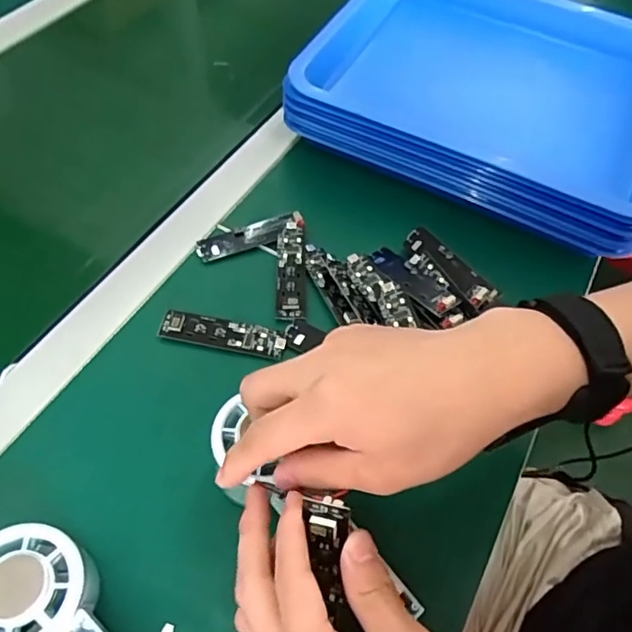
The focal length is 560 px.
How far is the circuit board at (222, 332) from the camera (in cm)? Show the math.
Edges: (162, 322), (285, 346)
Actual span ~ 9.3 cm
Apparent span = sqrt((285 - 162)**2 + (346 - 322)**2) = 125 px
Distance = focal length * actual span / apparent span = 560 * 9.3 / 125 = 41.7 cm
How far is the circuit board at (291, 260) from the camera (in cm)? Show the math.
Edges: (295, 213), (295, 320)
Actual span ~ 8.5 cm
Apparent span = 320 - 213 = 107 px
Distance = focal length * actual span / apparent span = 560 * 8.5 / 107 = 44.5 cm
